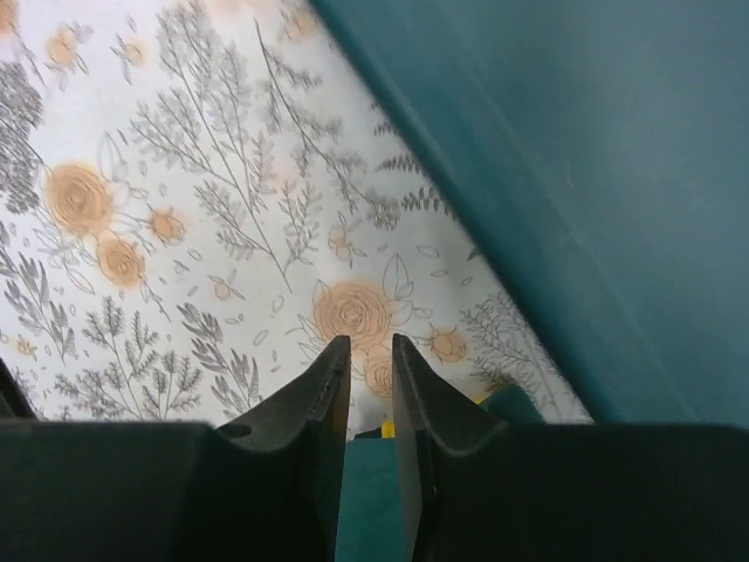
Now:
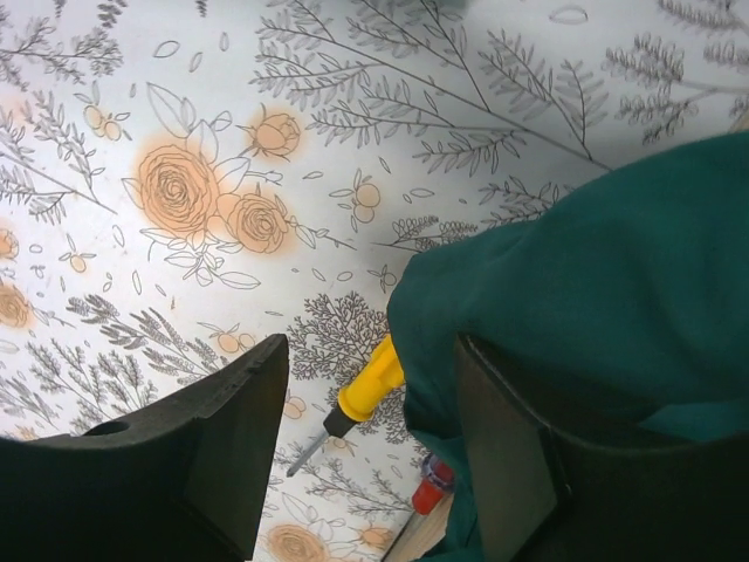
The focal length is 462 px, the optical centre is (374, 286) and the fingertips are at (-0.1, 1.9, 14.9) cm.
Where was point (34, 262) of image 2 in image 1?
[182, 260]
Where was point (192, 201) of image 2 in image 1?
[356, 332]
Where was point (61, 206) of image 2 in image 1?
[250, 253]
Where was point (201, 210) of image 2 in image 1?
[358, 340]
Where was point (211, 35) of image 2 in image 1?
[462, 271]
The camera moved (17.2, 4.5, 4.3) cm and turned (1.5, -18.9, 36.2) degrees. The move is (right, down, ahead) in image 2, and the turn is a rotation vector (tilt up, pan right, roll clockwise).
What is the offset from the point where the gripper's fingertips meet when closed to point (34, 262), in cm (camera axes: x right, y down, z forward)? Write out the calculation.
Match in image 1: (182, 260)
Lens distortion: small
With the camera's turn undone = (182, 260) rotated by (-1.5, 18.9, -36.2) degrees = (358, 338)
Disparity in x = 358 - 34 = 324 px
Pixels from centre = 358 - 374 = -16 px
Depth = (focal length · move right - pixels from centre · move ahead) / disparity = (462 · 17.2 - (-16) · 4.3) / 324 = (7946.4 - (-68.8)) / 324 = 8015.2 / 324 = 24.7 cm
Right of the camera ≈ -18.5 cm
Down from the camera ≈ -1.3 cm
From the fingertips = (right, down, depth) - fingertips = (-18.5, -1.3, 24.7) - (-0.1, 1.9, 14.9) = (-18.4, -3.2, 9.8) cm
Would closing now pinch that exact spot? no
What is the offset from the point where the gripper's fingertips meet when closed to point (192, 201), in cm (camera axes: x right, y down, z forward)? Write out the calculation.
Match in image 1: (356, 332)
Lens distortion: small
With the camera's turn undone = (356, 332) rotated by (-1.5, 18.9, -36.2) degrees = (539, 299)
Disparity in x = 539 - 192 = 347 px
Pixels from centre = 539 - 374 = 165 px
Depth = (focal length · move right - pixels from centre · move ahead) / disparity = (462 · 17.2 - 165 · 4.3) / 347 = (7946.4 - 709.5) / 347 = 7236.9 / 347 = 20.9 cm
Right of the camera = (x - centre x) · depth / focal length = (192 - 374) · 20.9 / 462 = -8.2 cm
Down from the camera = (y - centre y) · depth / focal length = (201 - 286) · 20.9 / 462 = -3.8 cm
From the fingertips = (right, down, depth) - fingertips = (-8.2, -3.8, 20.9) - (-0.1, 1.9, 14.9) = (-8.1, -5.7, 6.0) cm
Would closing now pinch that exact spot? no
